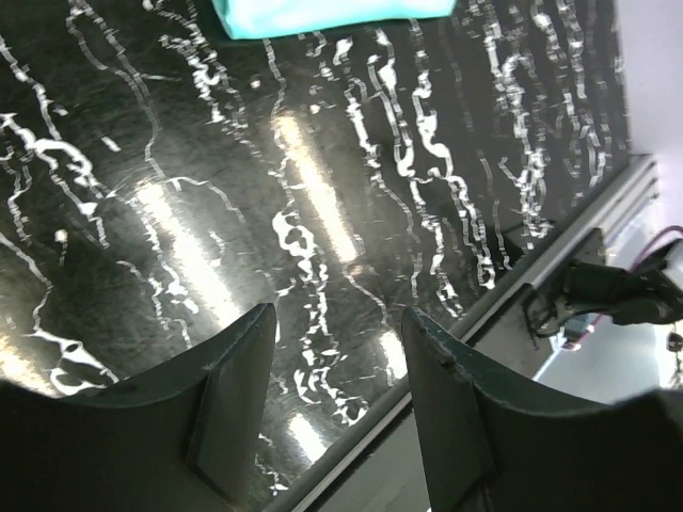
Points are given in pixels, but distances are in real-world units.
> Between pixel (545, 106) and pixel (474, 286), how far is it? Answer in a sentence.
It's about 23.4 cm.
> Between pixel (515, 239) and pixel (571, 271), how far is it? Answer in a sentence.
It's about 11.4 cm.
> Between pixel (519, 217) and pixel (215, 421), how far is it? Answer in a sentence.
It's about 47.0 cm.
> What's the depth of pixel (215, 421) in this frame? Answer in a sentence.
I'd say 8.3 cm.
